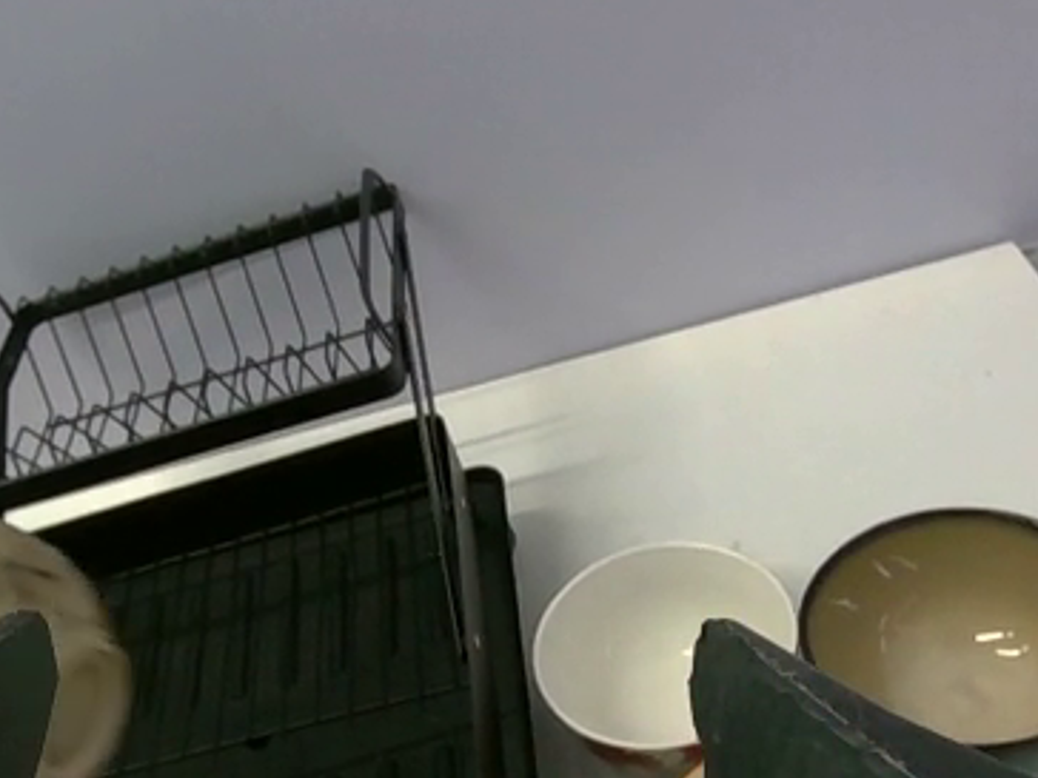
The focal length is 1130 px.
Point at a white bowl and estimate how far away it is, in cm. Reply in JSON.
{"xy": [620, 636], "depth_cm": 53.6}
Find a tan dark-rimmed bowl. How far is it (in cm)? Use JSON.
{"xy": [988, 625], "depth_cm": 47.5}
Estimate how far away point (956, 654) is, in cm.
47.7
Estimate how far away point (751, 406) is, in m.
0.67
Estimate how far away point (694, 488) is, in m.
0.64
